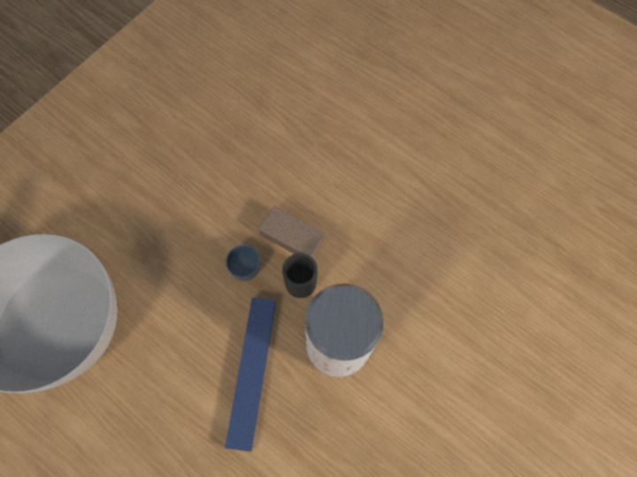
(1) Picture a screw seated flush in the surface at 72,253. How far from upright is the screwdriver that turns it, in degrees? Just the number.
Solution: 74
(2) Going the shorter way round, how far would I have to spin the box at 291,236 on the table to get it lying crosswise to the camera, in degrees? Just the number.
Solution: 30
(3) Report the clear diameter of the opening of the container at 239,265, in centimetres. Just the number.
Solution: 3
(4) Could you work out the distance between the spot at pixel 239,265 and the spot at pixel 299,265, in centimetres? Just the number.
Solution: 7
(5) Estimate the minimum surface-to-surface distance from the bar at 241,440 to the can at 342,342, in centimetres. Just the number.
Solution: 4
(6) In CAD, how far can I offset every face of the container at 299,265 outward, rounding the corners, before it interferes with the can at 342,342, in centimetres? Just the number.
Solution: 3
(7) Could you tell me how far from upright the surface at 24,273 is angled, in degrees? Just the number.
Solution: 21
